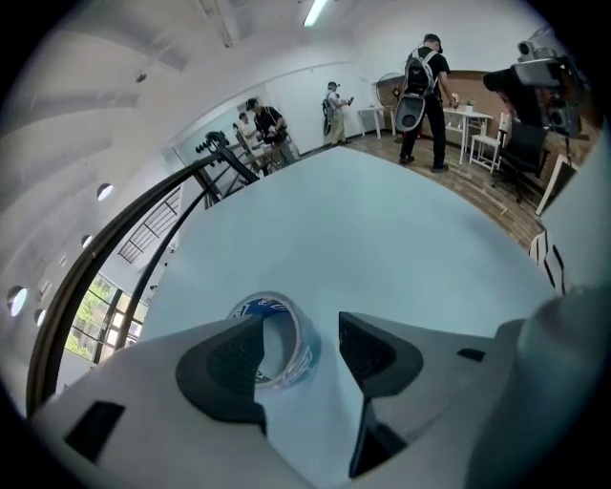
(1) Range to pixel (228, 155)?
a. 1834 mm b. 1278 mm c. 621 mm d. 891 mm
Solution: d
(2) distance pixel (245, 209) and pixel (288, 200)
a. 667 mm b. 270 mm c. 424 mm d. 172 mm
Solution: d
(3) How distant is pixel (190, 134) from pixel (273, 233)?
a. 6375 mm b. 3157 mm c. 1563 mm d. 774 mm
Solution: a
